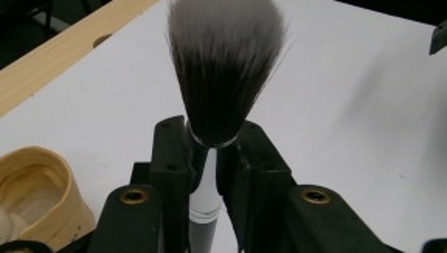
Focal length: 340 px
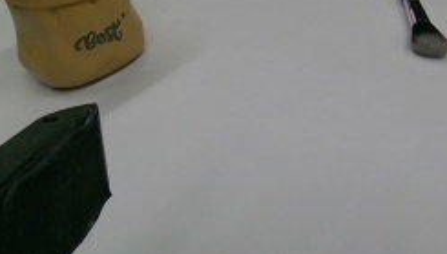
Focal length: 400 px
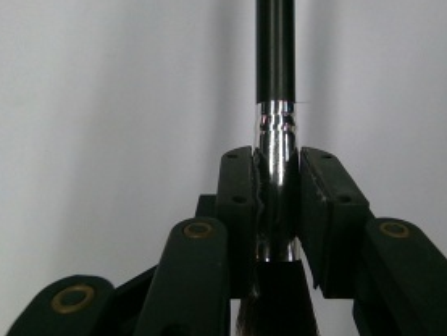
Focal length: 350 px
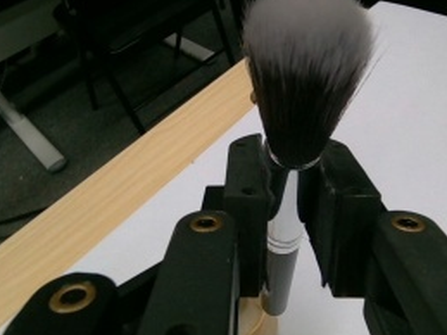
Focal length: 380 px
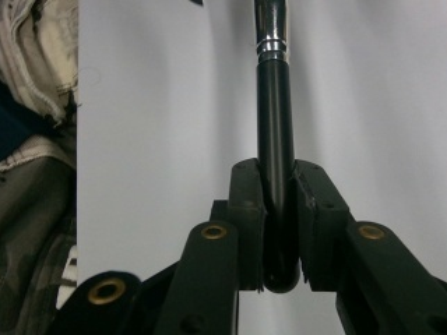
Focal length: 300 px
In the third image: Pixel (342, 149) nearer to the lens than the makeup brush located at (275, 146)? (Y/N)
N

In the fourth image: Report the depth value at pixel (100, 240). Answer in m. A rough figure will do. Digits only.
0.39

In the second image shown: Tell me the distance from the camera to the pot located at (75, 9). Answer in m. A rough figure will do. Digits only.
0.25

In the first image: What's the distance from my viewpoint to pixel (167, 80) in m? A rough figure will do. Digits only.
0.40

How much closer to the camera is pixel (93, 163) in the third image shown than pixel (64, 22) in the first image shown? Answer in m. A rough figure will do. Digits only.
1.44

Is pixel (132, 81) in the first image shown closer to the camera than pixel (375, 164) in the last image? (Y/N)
N

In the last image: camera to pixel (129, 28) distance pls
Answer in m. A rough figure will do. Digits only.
0.18

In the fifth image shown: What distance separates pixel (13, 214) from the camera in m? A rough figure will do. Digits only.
0.21

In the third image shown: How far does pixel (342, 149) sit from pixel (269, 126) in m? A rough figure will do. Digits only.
0.08

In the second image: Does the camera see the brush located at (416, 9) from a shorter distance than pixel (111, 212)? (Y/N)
N

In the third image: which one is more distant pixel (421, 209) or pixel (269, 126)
pixel (421, 209)

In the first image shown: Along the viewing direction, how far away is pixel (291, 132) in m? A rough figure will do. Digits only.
0.36

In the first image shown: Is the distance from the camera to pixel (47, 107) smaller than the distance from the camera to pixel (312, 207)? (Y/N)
N

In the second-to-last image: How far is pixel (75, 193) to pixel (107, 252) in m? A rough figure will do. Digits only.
0.11

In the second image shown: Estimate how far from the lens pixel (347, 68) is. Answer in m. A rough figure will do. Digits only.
0.27

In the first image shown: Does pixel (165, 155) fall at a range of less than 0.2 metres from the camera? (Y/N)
Y

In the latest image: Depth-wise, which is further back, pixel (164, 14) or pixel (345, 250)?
pixel (164, 14)

